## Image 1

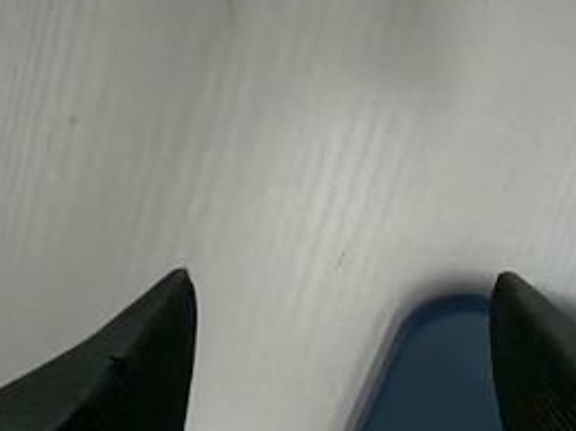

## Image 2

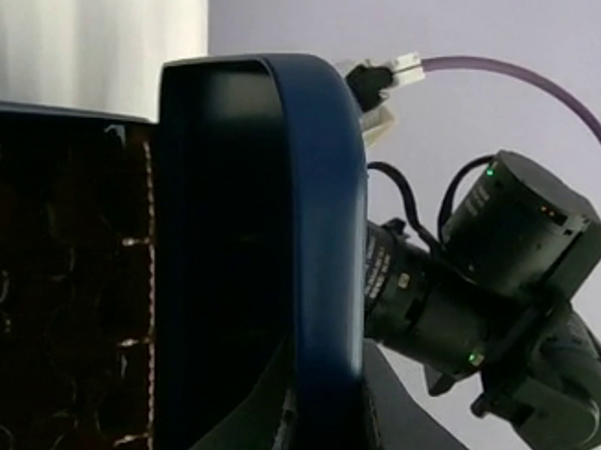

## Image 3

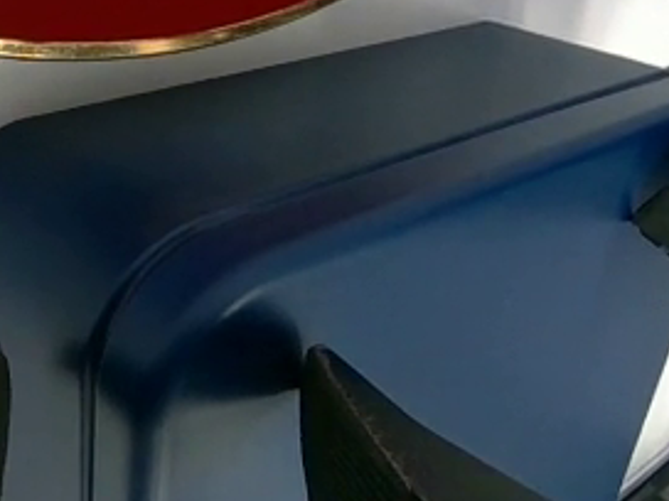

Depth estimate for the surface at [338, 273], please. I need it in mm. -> 151
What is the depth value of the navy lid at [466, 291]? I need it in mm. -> 182
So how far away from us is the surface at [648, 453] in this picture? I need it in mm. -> 548
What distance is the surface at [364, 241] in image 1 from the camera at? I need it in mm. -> 253
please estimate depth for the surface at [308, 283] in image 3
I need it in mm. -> 147
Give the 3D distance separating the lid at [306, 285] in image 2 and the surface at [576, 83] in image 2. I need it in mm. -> 682
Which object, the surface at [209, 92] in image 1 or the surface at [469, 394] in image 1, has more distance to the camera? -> surface at [469, 394] in image 1
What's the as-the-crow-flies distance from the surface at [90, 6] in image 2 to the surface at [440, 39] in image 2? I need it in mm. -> 437
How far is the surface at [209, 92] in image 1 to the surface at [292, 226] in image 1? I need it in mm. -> 46
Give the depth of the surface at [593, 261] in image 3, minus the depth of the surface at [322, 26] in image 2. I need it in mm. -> -519
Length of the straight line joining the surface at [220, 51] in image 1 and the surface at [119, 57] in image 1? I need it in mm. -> 27
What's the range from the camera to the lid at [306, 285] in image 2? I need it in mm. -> 111
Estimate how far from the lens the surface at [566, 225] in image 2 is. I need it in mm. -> 348
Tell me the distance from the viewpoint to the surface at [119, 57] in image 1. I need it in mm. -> 232
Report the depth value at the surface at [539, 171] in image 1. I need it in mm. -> 242
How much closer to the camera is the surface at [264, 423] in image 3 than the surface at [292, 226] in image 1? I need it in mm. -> 100
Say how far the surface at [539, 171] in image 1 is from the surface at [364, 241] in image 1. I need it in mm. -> 55
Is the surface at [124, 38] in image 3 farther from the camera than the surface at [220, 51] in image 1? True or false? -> false
